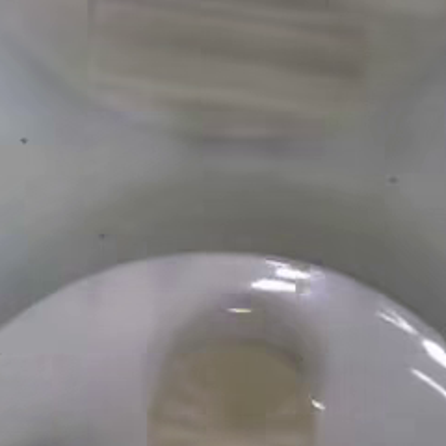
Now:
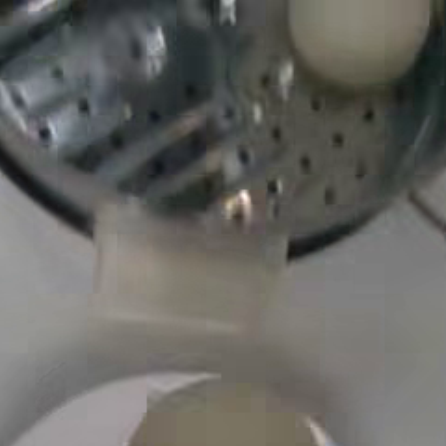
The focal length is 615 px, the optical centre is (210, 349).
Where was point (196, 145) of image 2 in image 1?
out of view
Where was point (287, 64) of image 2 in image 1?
out of view
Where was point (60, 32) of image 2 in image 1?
out of view
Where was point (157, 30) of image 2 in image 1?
out of view
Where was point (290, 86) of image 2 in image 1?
out of view
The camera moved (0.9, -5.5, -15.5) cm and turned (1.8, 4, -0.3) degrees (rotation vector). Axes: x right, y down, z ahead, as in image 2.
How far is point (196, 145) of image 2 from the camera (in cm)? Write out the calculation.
Match in image 1: out of view, so can't triangulate
Depth ~ 32.7 cm
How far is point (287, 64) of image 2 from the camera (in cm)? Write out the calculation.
Match in image 1: out of view, so can't triangulate
Depth ~ 33.8 cm
